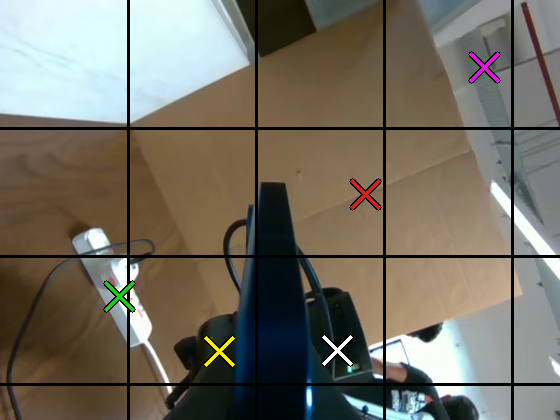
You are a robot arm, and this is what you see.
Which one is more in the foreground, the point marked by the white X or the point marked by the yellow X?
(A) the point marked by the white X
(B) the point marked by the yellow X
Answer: B
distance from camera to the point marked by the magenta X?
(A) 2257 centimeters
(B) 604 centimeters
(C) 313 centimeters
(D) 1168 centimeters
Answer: C
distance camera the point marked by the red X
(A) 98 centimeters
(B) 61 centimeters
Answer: A
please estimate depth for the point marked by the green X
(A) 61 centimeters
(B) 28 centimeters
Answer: A
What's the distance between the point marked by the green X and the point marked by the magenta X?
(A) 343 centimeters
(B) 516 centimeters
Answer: A
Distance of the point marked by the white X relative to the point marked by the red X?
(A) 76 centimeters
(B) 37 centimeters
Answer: A
